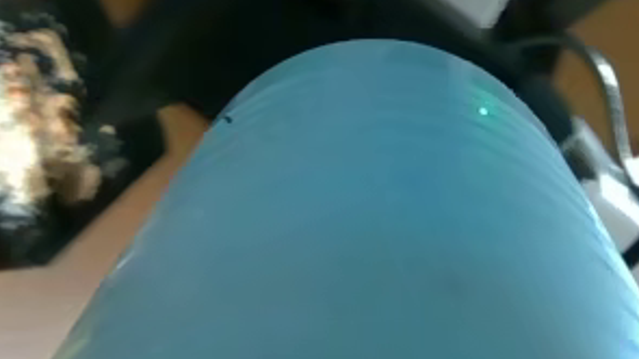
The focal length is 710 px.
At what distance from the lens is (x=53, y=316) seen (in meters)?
0.567

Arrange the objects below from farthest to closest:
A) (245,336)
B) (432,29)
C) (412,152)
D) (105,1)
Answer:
(105,1)
(432,29)
(412,152)
(245,336)

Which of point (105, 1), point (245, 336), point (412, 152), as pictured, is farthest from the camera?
point (105, 1)

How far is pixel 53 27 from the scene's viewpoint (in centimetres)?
66.6

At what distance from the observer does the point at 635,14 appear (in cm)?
81.1

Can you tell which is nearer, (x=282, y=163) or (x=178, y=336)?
(x=178, y=336)

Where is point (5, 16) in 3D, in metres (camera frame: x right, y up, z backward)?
(-0.264, 0.139, -0.610)

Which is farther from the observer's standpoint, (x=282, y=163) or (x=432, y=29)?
(x=432, y=29)

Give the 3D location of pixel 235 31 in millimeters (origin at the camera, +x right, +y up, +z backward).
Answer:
(-25, 44, -210)

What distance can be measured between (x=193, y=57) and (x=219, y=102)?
0.018 meters

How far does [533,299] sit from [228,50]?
0.166m

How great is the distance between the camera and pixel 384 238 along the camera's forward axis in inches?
2.41

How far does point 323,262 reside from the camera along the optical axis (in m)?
0.059

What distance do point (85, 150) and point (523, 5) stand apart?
0.486 meters

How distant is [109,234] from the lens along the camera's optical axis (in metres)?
0.663

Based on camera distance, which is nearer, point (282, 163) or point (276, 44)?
point (282, 163)

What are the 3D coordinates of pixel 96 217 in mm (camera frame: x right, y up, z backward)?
(-183, -31, -603)

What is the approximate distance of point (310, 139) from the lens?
0.079 meters

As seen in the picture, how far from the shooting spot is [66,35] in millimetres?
684

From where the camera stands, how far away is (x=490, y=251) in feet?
0.203

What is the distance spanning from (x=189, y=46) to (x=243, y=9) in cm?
2.7
